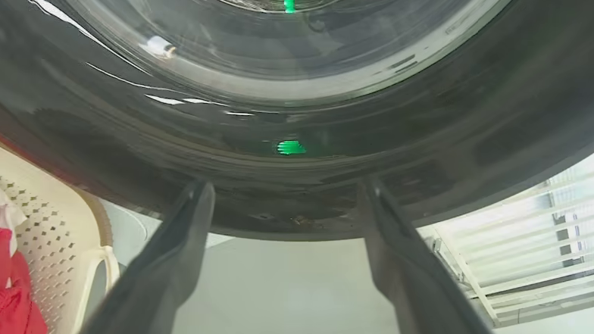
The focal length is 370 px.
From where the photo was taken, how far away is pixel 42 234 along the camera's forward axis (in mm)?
363

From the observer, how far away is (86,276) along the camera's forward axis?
1.117 feet

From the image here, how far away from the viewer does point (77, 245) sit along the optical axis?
0.36m

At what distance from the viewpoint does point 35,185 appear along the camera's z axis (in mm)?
338

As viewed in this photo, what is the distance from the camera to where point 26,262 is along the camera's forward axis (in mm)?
362

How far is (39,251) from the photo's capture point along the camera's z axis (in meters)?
0.36

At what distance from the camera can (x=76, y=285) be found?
339 mm

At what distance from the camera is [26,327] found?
272mm

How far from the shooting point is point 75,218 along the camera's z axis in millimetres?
358
